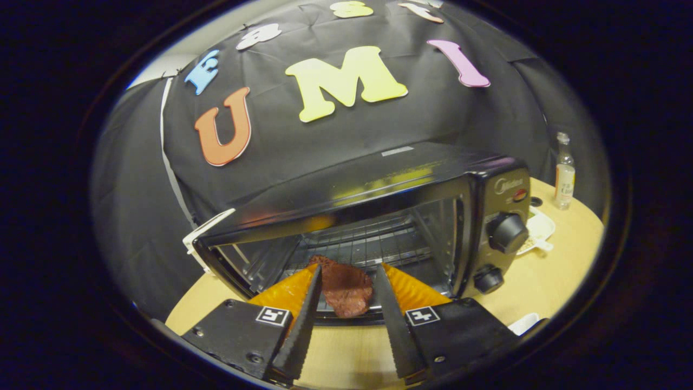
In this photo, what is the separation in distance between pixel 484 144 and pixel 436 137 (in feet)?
0.659

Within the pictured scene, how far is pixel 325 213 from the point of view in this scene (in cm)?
9.6

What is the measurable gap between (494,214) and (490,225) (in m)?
0.010

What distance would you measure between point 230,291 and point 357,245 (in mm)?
345

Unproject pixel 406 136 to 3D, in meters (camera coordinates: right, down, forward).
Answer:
(0.162, -0.206, 0.466)

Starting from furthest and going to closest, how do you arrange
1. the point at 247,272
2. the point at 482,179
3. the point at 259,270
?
1. the point at 259,270
2. the point at 247,272
3. the point at 482,179

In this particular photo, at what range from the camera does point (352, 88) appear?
1.437 ft

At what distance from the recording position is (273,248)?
0.804 ft

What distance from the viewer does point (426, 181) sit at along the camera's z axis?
91mm

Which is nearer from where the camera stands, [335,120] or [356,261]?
[356,261]

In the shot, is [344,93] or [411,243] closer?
[411,243]

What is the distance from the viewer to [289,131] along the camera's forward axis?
48.5 centimetres

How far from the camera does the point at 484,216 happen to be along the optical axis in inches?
3.54

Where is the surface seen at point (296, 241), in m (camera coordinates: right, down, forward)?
(-0.108, 0.098, 0.322)

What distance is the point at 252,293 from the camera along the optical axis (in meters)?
0.162

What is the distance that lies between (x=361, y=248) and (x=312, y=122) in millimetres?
430

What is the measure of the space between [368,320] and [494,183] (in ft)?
0.641

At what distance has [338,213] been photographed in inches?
3.75

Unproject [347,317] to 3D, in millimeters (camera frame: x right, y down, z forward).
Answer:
(-4, 158, 153)

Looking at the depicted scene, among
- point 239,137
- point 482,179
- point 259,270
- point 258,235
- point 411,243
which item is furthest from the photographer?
point 239,137

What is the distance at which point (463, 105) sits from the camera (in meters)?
0.405

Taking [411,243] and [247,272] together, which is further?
[411,243]

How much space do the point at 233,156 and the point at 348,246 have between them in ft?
1.786
